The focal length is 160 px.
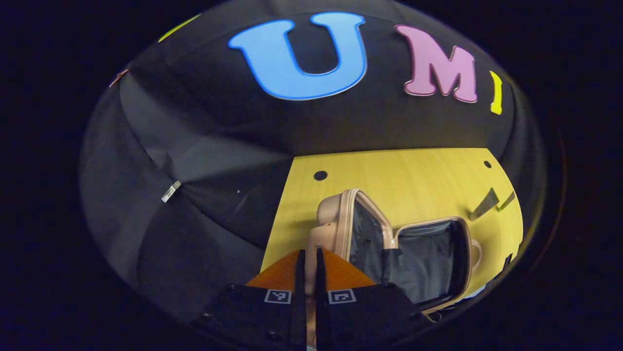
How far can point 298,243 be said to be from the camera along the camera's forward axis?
0.375 metres

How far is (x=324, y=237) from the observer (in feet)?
0.452

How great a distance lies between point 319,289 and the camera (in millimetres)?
65

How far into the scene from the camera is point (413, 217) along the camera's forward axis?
33.9 centimetres

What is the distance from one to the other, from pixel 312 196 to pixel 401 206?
0.879 feet

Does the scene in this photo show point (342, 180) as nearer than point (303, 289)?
No

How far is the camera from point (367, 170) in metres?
0.497

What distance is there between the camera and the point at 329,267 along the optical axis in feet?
0.296

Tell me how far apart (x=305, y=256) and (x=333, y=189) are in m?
0.368

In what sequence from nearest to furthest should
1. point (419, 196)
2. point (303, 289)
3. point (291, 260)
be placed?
point (303, 289) → point (291, 260) → point (419, 196)

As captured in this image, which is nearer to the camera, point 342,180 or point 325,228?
point 325,228

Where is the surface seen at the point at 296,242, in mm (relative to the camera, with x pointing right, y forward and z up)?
(-38, 378, -192)

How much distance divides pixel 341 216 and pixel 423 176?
1.427 feet

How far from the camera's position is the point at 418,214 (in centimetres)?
34.0

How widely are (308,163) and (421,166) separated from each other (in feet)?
1.376

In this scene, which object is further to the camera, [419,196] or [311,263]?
[419,196]

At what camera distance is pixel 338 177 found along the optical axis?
507 millimetres

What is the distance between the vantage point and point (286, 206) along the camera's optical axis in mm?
466

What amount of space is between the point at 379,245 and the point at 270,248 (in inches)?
11.61

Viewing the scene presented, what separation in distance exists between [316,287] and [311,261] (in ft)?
0.132

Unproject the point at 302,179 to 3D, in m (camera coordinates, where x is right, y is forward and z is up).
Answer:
(-0.031, 0.534, -0.007)

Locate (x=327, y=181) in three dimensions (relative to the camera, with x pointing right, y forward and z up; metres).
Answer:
(0.055, 0.506, -0.012)

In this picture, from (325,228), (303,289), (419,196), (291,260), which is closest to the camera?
(303,289)
